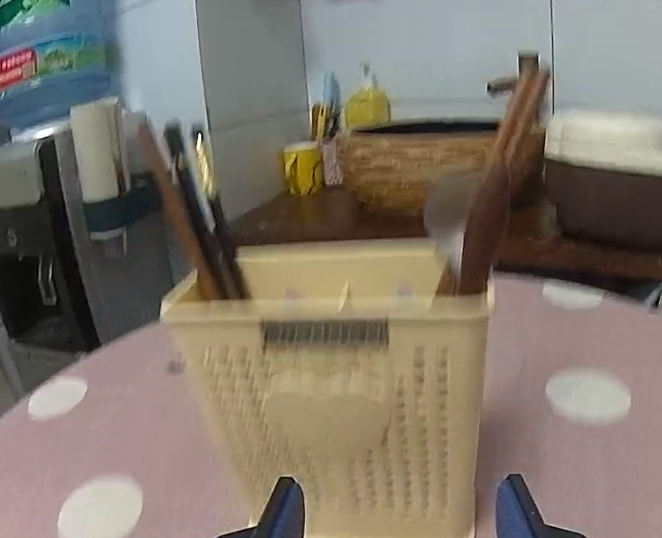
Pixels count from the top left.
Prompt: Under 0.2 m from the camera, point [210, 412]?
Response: no

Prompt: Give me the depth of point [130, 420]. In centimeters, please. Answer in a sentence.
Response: Relative to the camera, point [130, 420] sits at a depth of 41.3 cm.

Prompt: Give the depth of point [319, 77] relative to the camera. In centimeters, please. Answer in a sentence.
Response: In this image, the depth of point [319, 77] is roughly 123.6 cm.

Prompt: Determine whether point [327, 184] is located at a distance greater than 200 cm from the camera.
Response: no

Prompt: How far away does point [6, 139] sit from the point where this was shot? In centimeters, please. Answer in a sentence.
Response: The z-distance from the camera to point [6, 139] is 101.1 cm.

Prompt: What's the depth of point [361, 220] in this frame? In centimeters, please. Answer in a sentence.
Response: The z-distance from the camera to point [361, 220] is 88.7 cm.

